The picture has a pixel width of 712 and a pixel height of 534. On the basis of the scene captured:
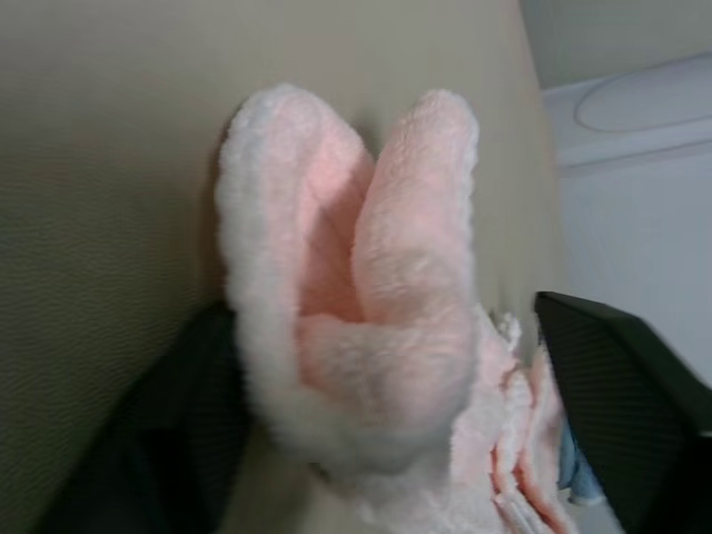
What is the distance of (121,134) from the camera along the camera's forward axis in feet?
0.24

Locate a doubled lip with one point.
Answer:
[367,324]

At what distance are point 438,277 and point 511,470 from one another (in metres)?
0.17

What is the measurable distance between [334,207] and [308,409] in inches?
1.87

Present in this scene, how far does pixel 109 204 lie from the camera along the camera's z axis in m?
0.07

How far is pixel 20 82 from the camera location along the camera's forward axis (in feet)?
0.20

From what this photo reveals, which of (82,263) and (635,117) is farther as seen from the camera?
(635,117)

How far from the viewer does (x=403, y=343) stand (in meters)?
0.06

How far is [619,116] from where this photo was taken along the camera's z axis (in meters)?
0.86

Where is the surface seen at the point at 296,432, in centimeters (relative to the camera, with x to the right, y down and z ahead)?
(-0.9, 2.4, 6.5)

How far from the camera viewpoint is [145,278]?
0.07 meters

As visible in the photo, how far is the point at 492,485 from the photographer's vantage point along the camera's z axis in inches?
7.40

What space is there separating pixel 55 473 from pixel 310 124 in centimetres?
7.5

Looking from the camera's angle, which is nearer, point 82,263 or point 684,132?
point 82,263

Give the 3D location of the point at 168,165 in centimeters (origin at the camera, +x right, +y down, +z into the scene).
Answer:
(-3.4, -1.9, 7.8)

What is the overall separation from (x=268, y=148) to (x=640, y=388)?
0.240 ft

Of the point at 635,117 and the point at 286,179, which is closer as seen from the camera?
the point at 286,179

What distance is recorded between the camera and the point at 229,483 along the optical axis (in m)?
0.07
